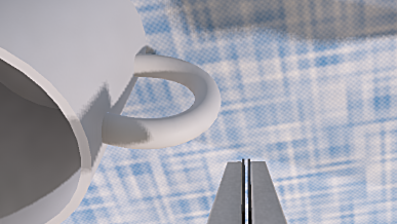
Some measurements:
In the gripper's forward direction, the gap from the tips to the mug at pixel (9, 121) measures 75 millimetres.
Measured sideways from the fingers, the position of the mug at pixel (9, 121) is 105 millimetres to the left.
